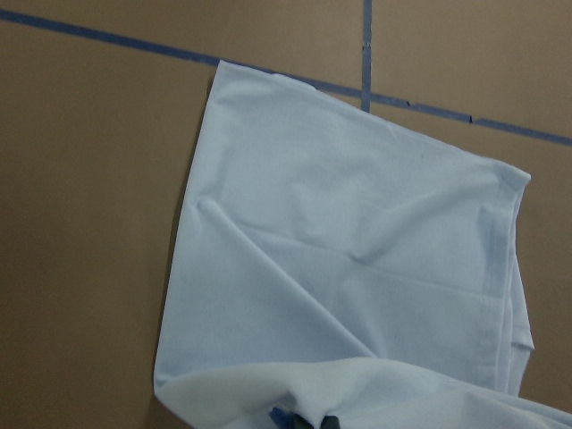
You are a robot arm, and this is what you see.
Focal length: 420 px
Between point <345, 327> and point <106, 345>, the one closer to the camera is point <106, 345>.
distance from point <271, 302> to point <482, 350> is roughly 21.1 cm
By my estimate, point <63, 79> is 35.4 cm from the camera.
The distance from the camera to point <482, 350> comes out to 39.6 cm.
In this image, the depth of point <248, 41> is roughly 40.8 cm.
